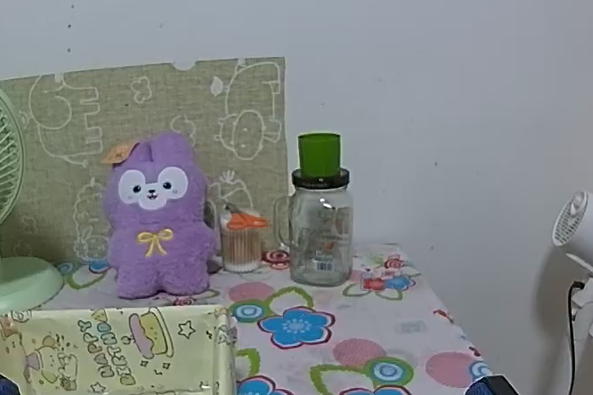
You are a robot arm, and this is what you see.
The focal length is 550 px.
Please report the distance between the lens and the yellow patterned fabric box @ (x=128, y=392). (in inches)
17.9 in
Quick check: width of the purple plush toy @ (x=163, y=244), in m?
0.124 m
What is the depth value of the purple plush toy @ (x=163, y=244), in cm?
67.1 cm
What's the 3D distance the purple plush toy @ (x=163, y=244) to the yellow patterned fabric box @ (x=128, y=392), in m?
0.249 m
